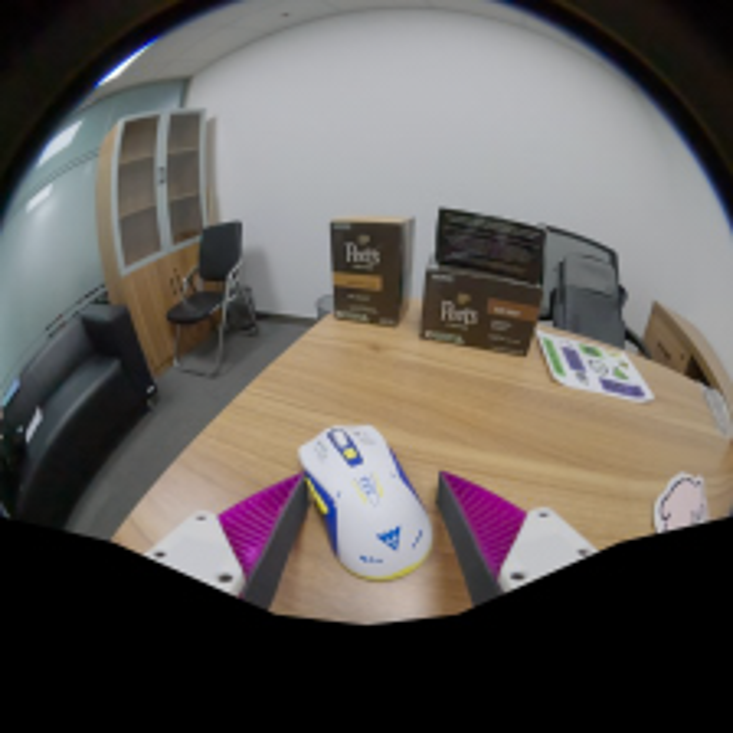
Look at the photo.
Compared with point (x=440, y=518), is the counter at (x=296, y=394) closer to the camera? no
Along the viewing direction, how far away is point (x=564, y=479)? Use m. That's 0.187 meters.
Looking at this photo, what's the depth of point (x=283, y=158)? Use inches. Roughly 55.1 inches.
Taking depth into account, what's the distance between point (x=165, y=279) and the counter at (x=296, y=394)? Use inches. Just about 71.3 inches.
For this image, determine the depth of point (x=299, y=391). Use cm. I'd estimate 29.1 centimeters.
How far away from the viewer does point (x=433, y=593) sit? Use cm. 12.8 centimeters or so.
